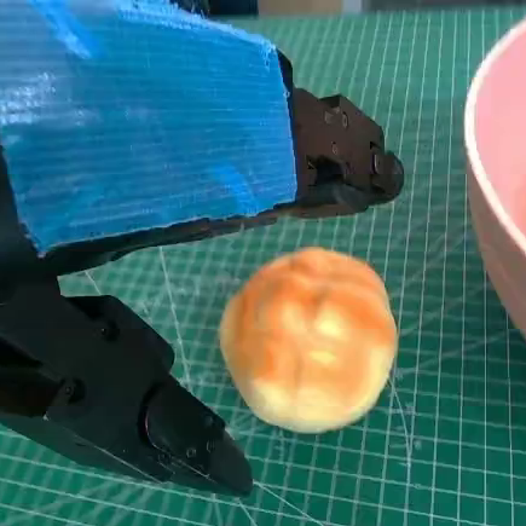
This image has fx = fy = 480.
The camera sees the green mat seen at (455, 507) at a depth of 18.0 cm.
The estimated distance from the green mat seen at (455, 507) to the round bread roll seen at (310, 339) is 8.6 cm.
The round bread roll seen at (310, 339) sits 17.5 cm from the camera.
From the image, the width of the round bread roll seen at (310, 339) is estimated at 7.0 cm.
